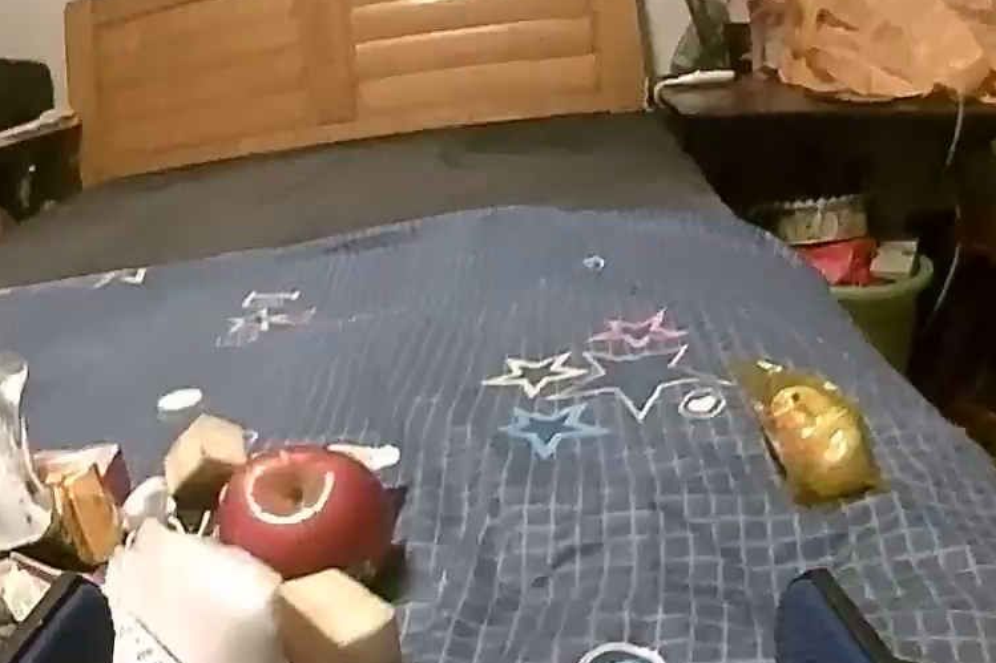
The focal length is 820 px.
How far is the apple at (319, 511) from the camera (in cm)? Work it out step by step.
True span ≈ 7.9 cm
Edges: (214, 511), (392, 511)
Span in pixels = 392 − 214 = 178 px
Depth = focal length × true span ÷ span in pixels = 820 × 7.9 ÷ 178 = 36.4 cm
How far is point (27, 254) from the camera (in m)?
1.372
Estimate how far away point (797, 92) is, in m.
1.395
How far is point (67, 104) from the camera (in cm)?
201.9
